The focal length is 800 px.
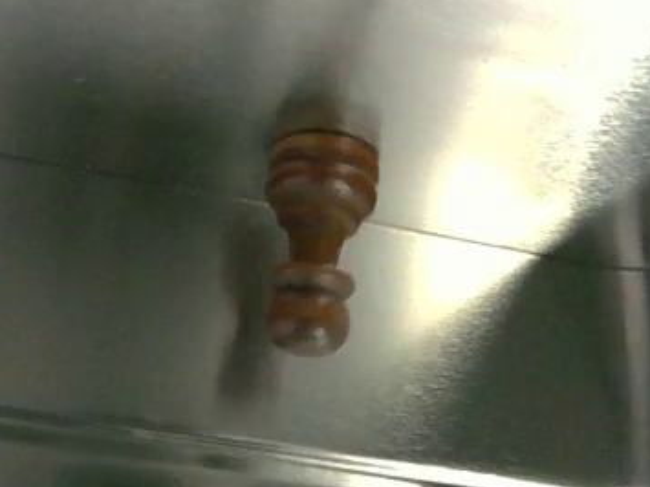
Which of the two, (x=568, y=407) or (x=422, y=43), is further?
(x=568, y=407)

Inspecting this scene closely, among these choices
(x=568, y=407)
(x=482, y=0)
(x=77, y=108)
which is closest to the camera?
(x=482, y=0)

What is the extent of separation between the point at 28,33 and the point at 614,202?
0.274 ft

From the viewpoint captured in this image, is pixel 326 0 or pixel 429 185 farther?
pixel 429 185

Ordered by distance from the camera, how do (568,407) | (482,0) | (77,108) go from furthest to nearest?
1. (568,407)
2. (77,108)
3. (482,0)

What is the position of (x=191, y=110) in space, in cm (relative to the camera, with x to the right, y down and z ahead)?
(-1.8, -1.7, 10.3)

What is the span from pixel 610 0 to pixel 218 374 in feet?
0.223

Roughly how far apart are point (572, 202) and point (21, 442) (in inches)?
3.34

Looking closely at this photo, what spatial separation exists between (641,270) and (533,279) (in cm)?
2.0

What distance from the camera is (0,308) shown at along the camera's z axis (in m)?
0.110

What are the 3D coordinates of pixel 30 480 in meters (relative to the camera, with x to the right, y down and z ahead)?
(-0.039, 0.031, 0.100)

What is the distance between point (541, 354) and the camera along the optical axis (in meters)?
0.129

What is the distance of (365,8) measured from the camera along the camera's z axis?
0.085 m

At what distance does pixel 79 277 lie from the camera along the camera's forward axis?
0.376 feet

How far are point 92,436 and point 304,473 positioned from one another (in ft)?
0.097

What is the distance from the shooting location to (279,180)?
10.4 cm

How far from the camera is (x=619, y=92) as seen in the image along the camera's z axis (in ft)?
0.314

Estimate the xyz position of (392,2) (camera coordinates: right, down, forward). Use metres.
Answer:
(0.007, -0.025, 0.084)

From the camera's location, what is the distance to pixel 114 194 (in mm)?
120

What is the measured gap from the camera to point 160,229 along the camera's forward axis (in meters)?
0.120

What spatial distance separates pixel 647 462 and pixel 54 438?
8.8 cm

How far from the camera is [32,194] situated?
0.118 meters
